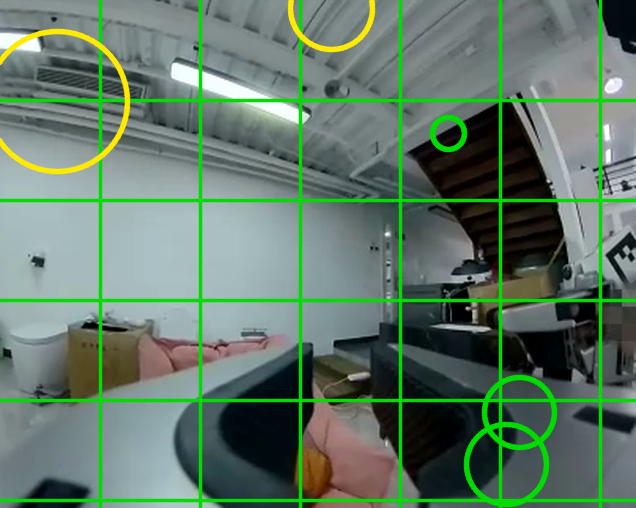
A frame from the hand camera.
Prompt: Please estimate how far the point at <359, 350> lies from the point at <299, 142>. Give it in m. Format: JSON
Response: {"answer_m": 2.82}

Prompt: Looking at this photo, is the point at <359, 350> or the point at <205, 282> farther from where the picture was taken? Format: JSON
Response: {"answer": "point at <359, 350>"}

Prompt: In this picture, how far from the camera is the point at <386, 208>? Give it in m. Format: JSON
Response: {"answer_m": 4.05}

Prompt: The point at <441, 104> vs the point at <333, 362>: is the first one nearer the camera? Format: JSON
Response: {"answer": true}

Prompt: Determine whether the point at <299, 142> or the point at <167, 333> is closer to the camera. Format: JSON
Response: {"answer": "point at <167, 333>"}

